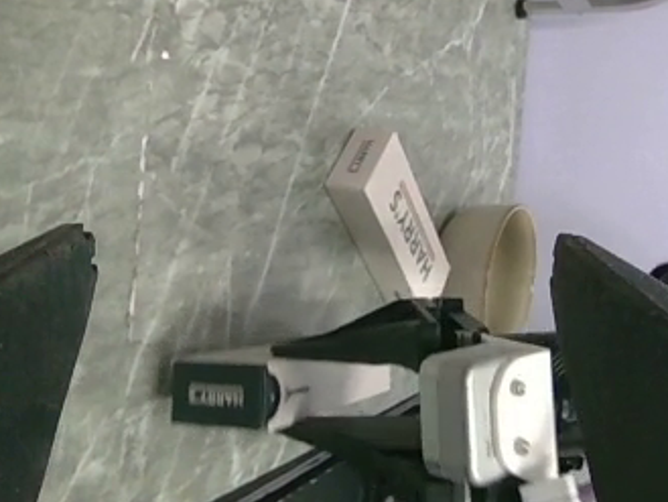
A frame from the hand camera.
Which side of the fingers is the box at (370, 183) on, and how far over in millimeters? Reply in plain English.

To line the gripper up with the box at (370, 183), it needs to move 15 millimeters to the right.

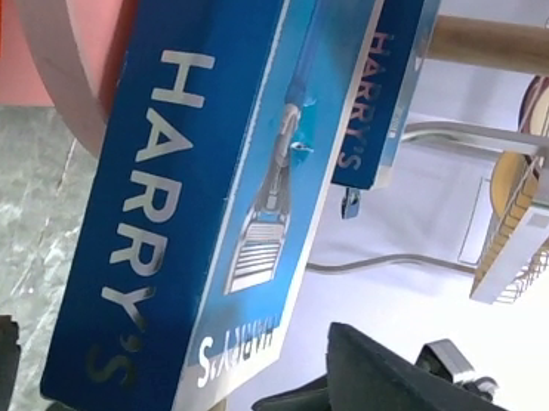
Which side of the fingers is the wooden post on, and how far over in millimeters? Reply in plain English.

To line the gripper up with the wooden post, it needs to move 200 millimeters to the right.

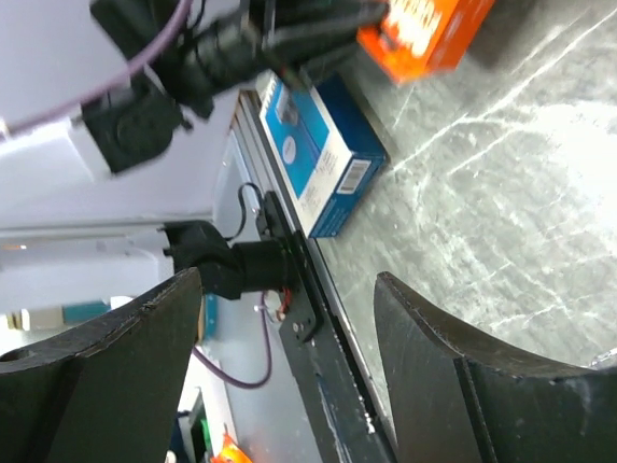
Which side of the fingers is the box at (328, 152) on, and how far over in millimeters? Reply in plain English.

To line the gripper up with the box at (328, 152), it needs to move 29 millimeters to the right.

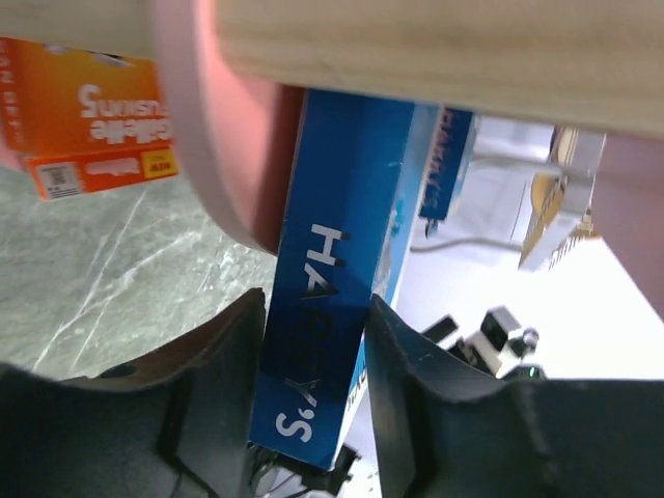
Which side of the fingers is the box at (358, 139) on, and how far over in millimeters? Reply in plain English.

To line the gripper up with the box at (358, 139), it needs to move 14 millimeters to the right.

